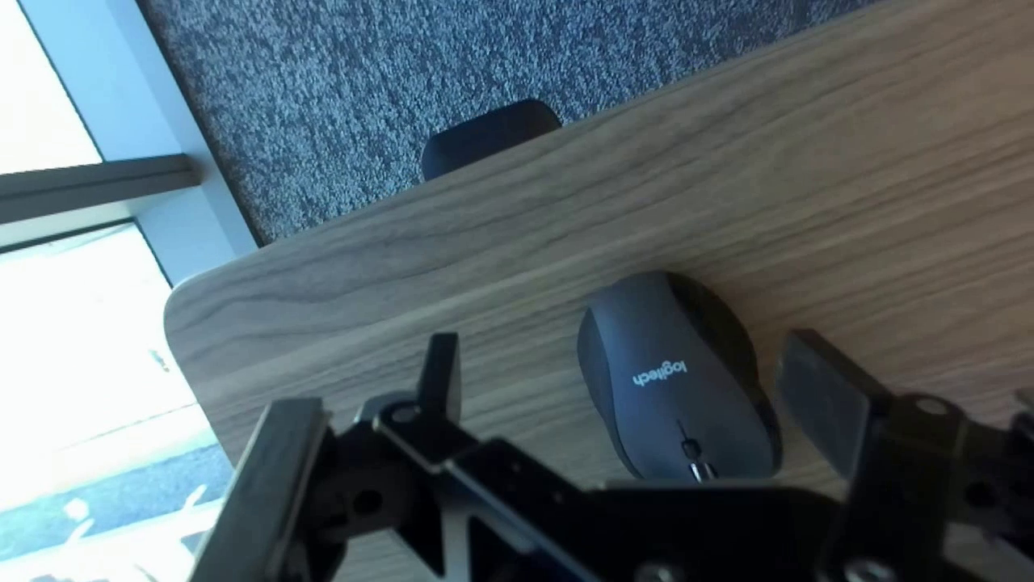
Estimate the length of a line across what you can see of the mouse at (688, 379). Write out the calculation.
Real size ~ 6.7 cm
Endpoints: (598, 409), (755, 358)
Size in pixels = sqrt((755 - 598)**2 + (409 - 358)**2) = 165 px
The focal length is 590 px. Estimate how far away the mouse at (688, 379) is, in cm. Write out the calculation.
Distance from the camera = focal length * real size / size in pixels = 590 * 6.7 / 165 = 24.0 cm
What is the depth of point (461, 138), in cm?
27.8
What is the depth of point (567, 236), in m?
0.253
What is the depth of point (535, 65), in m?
0.927
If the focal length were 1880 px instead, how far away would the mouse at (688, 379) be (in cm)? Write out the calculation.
Distance from the camera = focal length * real size / size in pixels = 1880 * 6.7 / 165 = 76.3 cm
